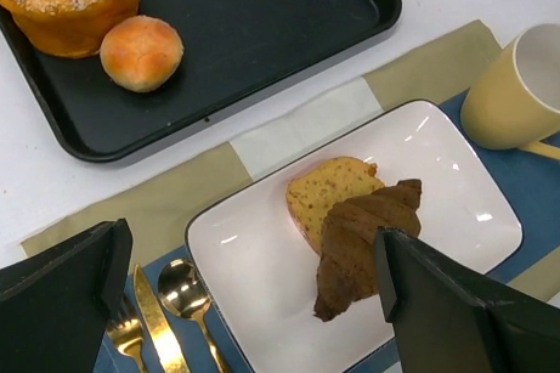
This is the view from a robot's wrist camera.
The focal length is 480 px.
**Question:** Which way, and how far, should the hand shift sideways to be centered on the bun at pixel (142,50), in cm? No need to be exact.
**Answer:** 10 left

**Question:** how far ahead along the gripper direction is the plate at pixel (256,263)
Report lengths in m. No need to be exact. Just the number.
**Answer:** 0.10

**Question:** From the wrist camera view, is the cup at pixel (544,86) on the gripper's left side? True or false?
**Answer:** False.

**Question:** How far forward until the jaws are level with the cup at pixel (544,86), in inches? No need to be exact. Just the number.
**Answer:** 9

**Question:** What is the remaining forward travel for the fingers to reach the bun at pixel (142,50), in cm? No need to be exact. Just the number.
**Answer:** 24

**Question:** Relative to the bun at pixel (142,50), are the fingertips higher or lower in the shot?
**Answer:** Lower.

